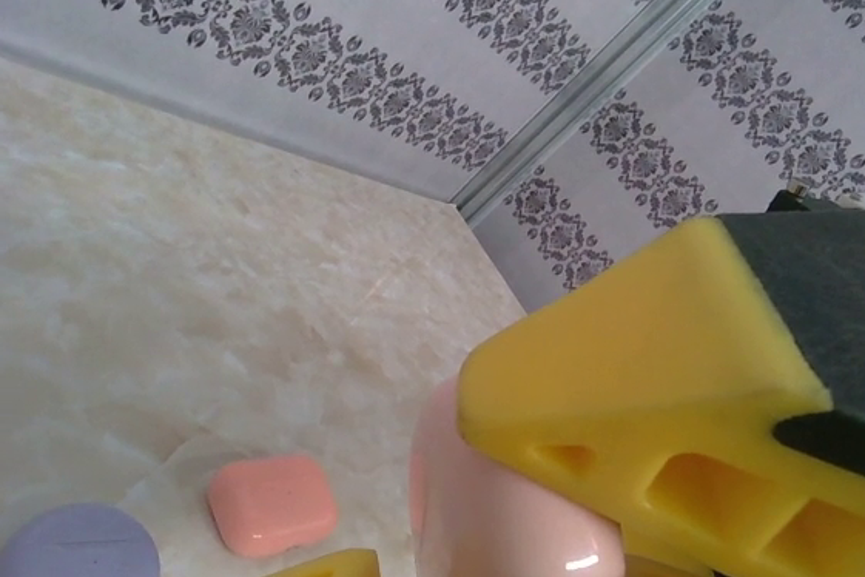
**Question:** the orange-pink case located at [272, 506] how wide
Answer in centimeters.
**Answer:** 5.7

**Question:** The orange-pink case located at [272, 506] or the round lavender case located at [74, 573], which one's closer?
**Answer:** round lavender case

